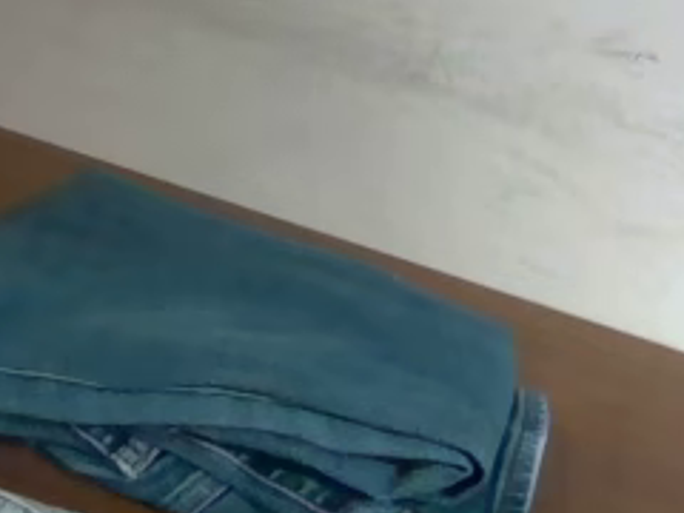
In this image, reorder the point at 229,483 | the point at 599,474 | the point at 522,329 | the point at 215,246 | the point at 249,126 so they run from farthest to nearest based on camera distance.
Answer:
the point at 249,126 → the point at 522,329 → the point at 215,246 → the point at 599,474 → the point at 229,483

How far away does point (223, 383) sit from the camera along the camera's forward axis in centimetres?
35.4

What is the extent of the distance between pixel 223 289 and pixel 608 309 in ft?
0.909

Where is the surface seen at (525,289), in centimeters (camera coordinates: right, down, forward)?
(12.4, 2.3, 63.2)

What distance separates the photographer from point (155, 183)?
0.676m

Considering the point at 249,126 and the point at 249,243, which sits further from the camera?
the point at 249,126

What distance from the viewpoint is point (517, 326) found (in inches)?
23.31

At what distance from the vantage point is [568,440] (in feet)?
1.581

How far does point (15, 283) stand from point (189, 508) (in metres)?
0.147

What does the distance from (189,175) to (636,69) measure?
31.2 centimetres

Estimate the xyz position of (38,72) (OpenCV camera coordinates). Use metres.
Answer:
(-0.225, -0.135, 0.687)

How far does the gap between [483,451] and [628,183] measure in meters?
0.283

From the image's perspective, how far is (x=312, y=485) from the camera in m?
0.340

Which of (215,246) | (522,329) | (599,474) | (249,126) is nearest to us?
(599,474)

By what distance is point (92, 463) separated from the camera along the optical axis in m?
0.349

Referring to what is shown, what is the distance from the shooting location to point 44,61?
682mm

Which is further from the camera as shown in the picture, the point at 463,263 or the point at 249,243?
the point at 463,263

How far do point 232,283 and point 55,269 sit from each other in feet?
0.298

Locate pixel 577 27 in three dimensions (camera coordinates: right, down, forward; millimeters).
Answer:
(139, -135, 567)

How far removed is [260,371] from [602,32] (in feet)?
1.057

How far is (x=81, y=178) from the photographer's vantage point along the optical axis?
578mm

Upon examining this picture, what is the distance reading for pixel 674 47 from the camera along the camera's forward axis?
0.554 metres

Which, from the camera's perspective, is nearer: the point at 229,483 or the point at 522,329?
the point at 229,483
